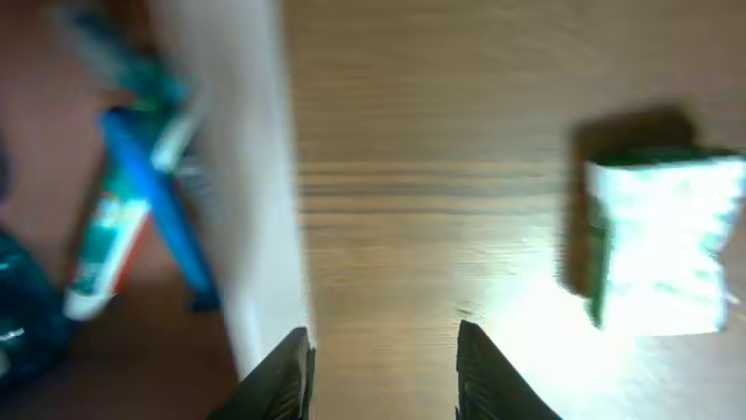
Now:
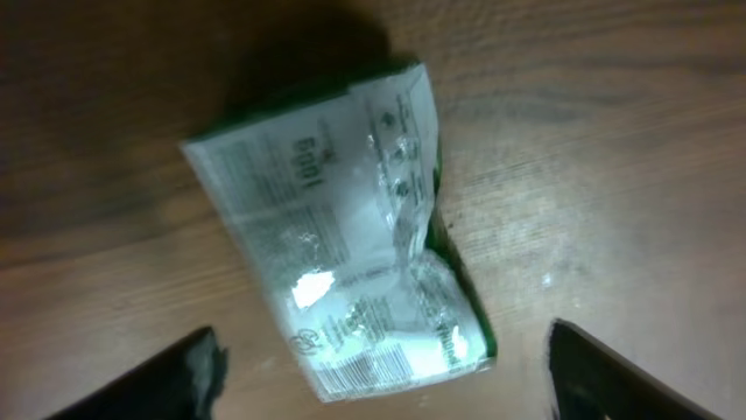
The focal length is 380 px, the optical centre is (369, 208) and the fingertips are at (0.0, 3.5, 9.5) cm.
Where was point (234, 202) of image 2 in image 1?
[629, 203]
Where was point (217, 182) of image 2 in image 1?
[624, 191]
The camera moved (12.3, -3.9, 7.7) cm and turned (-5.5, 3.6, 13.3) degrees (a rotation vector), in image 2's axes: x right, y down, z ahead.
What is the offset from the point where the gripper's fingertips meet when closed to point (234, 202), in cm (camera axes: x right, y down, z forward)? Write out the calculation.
Same point in image 1: (629, 203)
Lens distortion: small
With the camera's turn undone = (629, 203) rotated by (5.5, -3.6, -13.3) degrees = (587, 112)
Disparity in x = 587 - 234 = 353 px
Pixels from centre = 587 - 369 = 218 px
Depth = (focal length · move right - pixels from centre · move ahead) / disparity = (380 · 12.3 - 218 · 7.7) / 353 = (4674 - 1678.6) / 353 = 2995.4 / 353 = 8.5 cm
Right of the camera = (x - centre x) · depth / focal length = (234 - 369) · 8.5 / 380 = -3.0 cm
Down from the camera = (y - centre y) · depth / focal length = (202 - 208) · 8.5 / 380 = -0.1 cm
From the fingertips = (right, down, depth) - fingertips = (-3.0, -0.1, 8.5) - (0.0, 3.5, 9.5) = (-3.0, -3.6, -1.0) cm
Between the fingers? no
